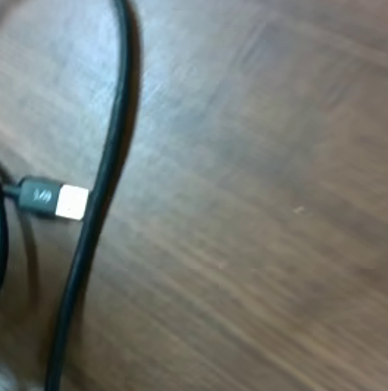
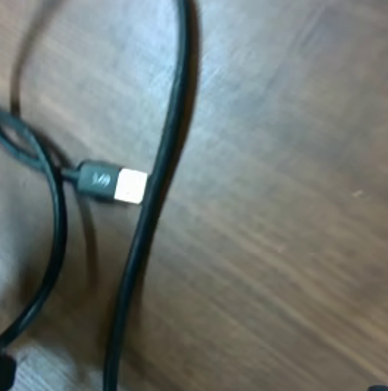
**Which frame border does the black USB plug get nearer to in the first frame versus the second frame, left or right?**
left

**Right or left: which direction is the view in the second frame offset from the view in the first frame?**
left

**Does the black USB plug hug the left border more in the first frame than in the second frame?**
yes

